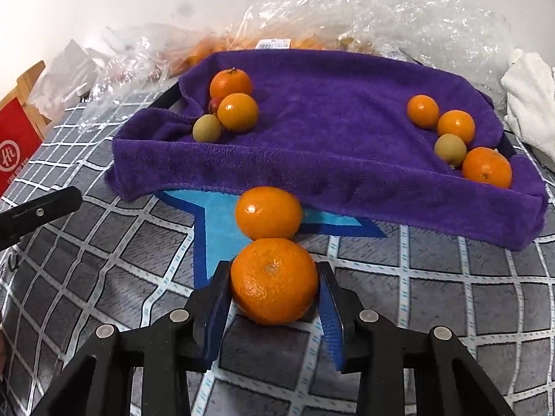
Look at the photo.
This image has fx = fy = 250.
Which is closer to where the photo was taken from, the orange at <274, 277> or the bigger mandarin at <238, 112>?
orange
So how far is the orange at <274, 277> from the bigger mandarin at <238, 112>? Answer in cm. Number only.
14.2
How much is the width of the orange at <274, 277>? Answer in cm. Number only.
3.7
